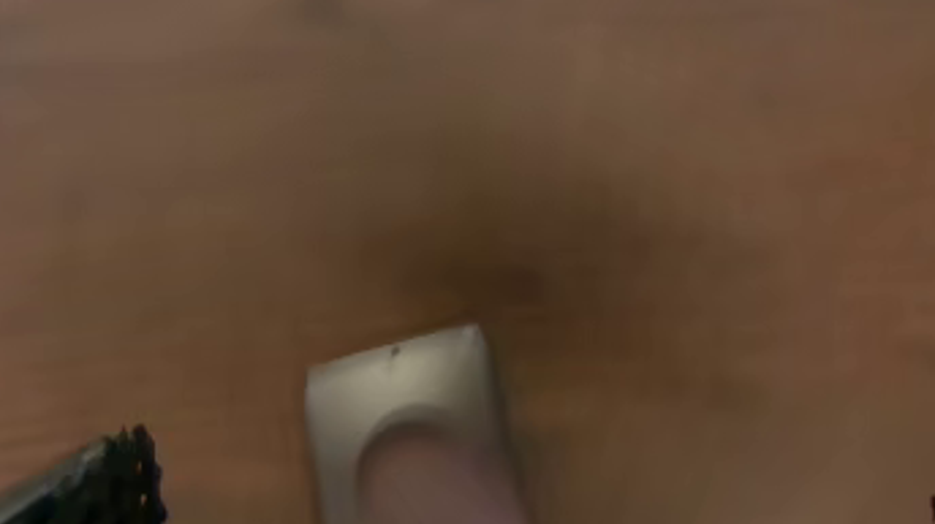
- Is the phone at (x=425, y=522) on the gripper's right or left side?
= left
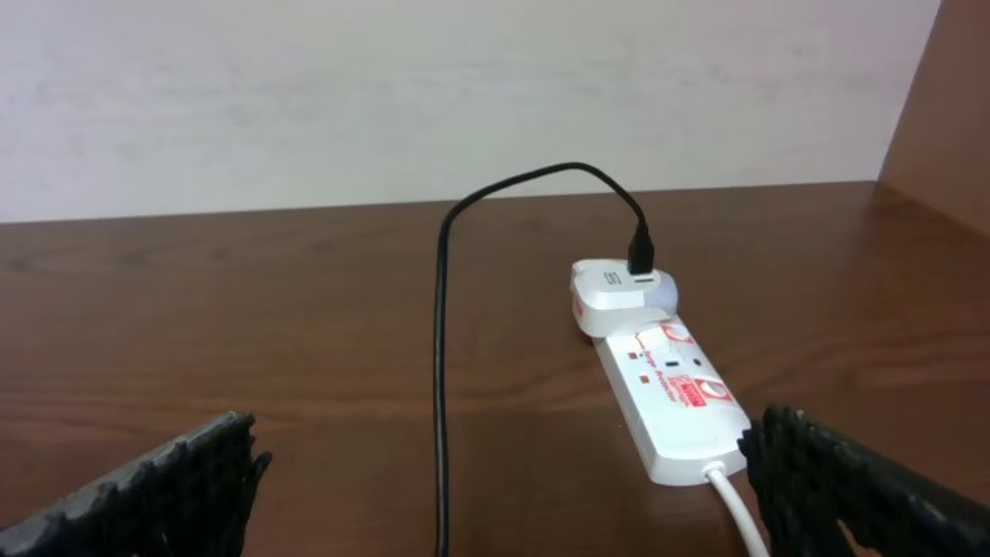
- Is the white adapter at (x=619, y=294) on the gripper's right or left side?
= right
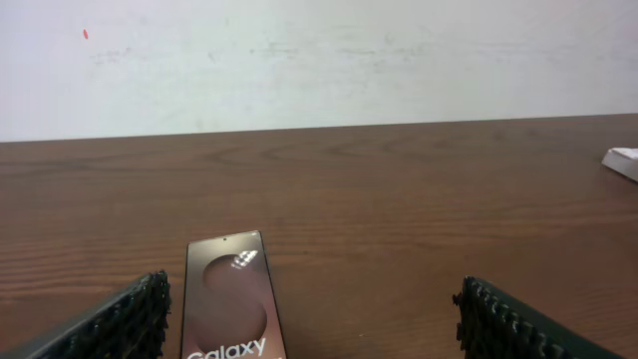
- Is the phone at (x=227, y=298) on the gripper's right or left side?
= left
